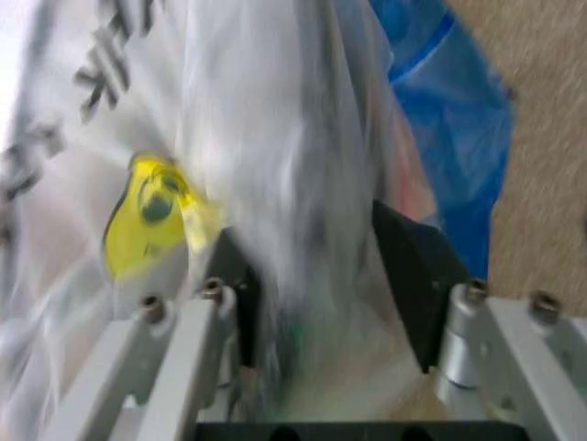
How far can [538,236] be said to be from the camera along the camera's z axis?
0.234 m

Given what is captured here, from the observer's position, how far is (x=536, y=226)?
0.236 m

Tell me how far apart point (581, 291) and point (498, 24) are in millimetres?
182

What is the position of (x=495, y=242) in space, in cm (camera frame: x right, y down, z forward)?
(17.6, 1.3, 25.2)

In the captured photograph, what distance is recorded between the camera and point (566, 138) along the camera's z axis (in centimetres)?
23.0

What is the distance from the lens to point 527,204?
0.790ft

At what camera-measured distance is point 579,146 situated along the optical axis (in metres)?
0.225

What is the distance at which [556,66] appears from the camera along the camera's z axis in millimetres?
238

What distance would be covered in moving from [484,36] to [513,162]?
9.5cm

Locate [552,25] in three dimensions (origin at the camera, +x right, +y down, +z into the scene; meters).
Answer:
(0.217, -0.121, 0.243)

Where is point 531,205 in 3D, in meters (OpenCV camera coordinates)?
(0.197, -0.010, 0.239)

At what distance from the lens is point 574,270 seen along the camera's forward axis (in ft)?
0.720

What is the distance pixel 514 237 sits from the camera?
9.60 inches

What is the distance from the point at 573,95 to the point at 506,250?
0.333 ft

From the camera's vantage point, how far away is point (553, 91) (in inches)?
9.33

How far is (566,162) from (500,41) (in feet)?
0.319
